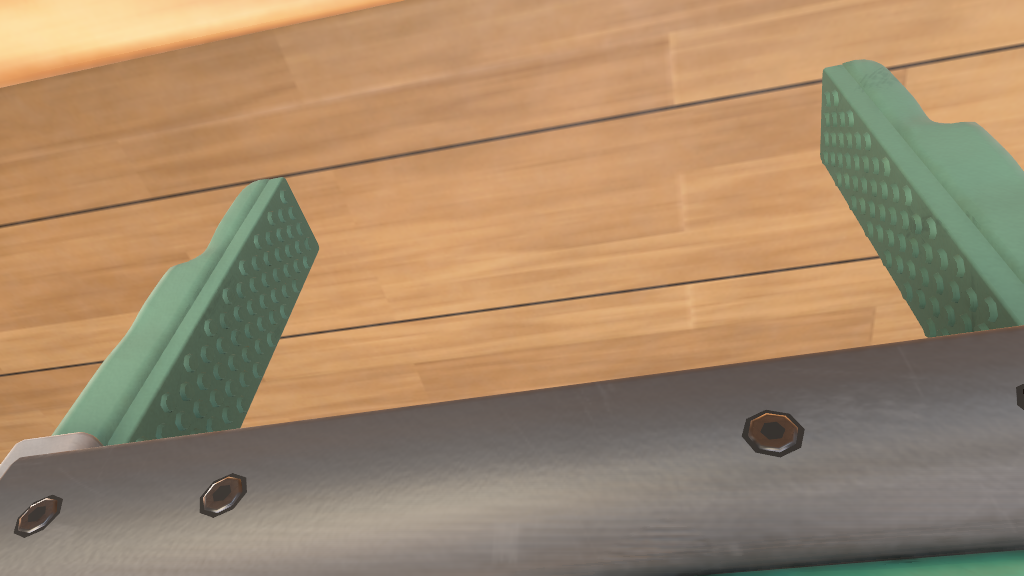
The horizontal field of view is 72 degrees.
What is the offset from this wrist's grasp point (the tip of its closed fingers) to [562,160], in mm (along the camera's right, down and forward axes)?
(85, -206, 1136)

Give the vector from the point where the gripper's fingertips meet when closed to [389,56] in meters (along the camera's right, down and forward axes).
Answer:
(-0.211, -0.359, 1.030)

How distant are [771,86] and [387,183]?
0.70 meters

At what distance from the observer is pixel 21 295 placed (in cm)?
156.0

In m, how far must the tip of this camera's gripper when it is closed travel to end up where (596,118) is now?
1.12

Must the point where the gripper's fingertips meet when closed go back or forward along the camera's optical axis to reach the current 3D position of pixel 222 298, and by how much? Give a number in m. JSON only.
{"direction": "back", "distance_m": 0.026}

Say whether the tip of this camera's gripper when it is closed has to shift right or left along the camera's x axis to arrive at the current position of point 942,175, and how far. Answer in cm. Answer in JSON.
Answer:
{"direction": "right", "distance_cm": 5.3}

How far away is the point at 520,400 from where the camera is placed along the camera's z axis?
0.07 m

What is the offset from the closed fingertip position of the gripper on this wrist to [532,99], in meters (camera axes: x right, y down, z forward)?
(0.028, -0.297, 1.065)

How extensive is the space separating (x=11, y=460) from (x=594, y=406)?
8.0cm

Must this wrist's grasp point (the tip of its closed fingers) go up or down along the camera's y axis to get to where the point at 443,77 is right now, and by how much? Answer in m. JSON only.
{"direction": "up", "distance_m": 0.330}

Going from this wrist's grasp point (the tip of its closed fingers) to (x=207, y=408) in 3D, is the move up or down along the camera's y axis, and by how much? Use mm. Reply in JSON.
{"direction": "down", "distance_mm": 45}

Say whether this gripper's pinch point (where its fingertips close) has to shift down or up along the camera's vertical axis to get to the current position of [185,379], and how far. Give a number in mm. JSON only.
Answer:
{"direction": "down", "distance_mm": 40}

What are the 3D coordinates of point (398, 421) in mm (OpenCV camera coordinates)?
(-11, 13, 70)

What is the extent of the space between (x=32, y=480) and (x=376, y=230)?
4.437 ft

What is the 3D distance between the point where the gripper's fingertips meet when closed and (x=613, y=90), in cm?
110.5

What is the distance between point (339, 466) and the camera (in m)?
0.07

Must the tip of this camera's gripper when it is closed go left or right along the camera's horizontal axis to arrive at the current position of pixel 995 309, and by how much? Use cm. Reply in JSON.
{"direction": "right", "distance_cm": 4.9}

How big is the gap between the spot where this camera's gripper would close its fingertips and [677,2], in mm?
1071

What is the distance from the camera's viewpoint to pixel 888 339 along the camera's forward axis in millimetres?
1518
